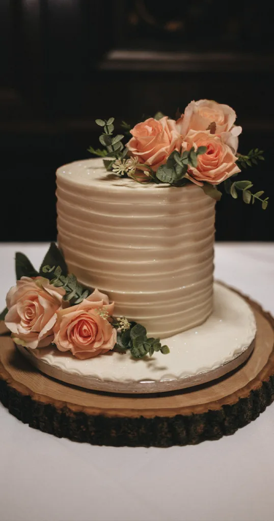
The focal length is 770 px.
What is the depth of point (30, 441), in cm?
71.1
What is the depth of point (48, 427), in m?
0.722
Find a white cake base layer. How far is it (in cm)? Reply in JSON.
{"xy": [160, 368], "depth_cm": 73.7}
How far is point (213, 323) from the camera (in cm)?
82.9
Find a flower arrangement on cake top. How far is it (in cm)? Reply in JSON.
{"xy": [184, 151], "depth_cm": 73.5}
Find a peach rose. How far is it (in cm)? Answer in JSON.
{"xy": [33, 311], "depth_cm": 75.2}
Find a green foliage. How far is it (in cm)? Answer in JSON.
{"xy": [138, 341], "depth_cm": 75.1}
